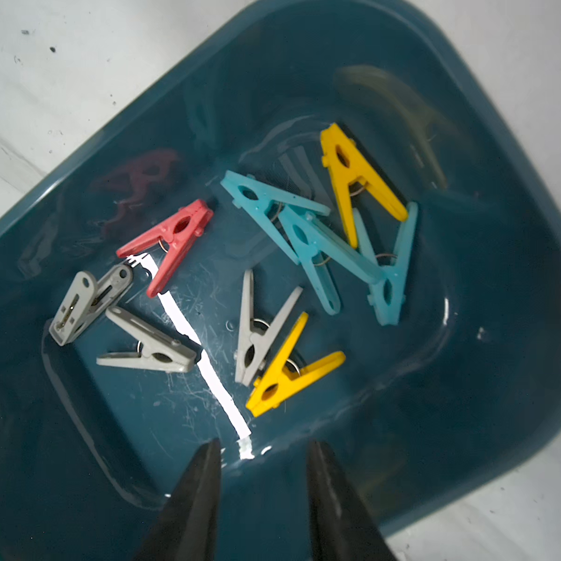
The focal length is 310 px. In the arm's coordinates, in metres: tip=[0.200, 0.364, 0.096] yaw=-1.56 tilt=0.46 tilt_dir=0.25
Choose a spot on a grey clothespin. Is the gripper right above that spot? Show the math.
Grey clothespin: at (164, 355)
Where the gripper would land: (284, 383)
Gap right in the picture ≈ -0.066 m
Gap up in the picture ≈ 0.011 m
Picture right, in the arm's axes = (cos(yaw), sin(yaw)) = (cos(-1.56), sin(-1.56)) = (0.011, -1.000)
Picture up, in the arm's axes = (-sin(yaw), cos(yaw)) = (1.000, 0.011)
Move = gap right × picture right + gap up × picture up = -0.066 × (0.011, -1.000) + 0.011 × (1.000, 0.011) = (0.010, 0.066) m
Goal = tip + move = (0.200, 0.364) + (0.010, 0.066) = (0.210, 0.430) m
Length of the move = √(0.010² + 0.066²) = 0.067 m
Lined up (within 0.02 m)? 0.067 ≥ 0.02, so no
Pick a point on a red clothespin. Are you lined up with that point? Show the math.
Red clothespin: at (180, 228)
Where the gripper would land: (284, 383)
Gap right in the picture ≈ -0.057 m
Gap up in the picture ≈ 0.075 m
Picture right, in the arm's axes = (cos(yaw), sin(yaw)) = (cos(-1.56), sin(-1.56)) = (0.011, -1.000)
Picture up, in the arm's axes = (-sin(yaw), cos(yaw)) = (1.000, 0.011)
Move = gap right × picture right + gap up × picture up = -0.057 × (0.011, -1.000) + 0.075 × (1.000, 0.011) = (0.074, 0.058) m
Goal = tip + move = (0.200, 0.364) + (0.074, 0.058) = (0.274, 0.422) m
Length of the move = √(0.074² + 0.058²) = 0.094 m
Lined up (within 0.02 m)? 0.094 ≥ 0.02, so no
